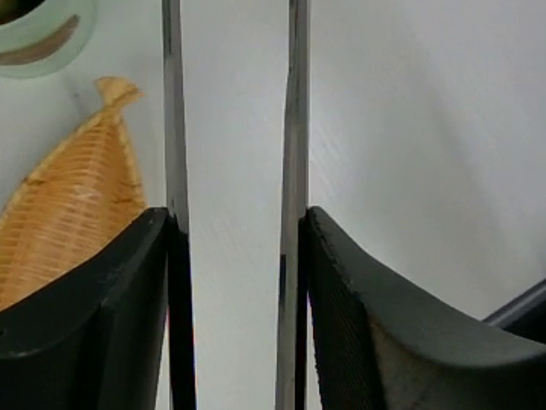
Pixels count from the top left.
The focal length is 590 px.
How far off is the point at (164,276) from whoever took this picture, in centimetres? Somewhere near 13 centimetres.
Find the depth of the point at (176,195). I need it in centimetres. Depth: 43 centimetres.
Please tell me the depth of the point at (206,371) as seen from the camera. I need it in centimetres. Roughly 46 centimetres from the viewpoint.
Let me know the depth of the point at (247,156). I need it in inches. Its depth is about 18 inches.
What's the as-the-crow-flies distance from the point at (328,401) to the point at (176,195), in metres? Just about 0.33 metres.
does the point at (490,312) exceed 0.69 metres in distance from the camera Nope.
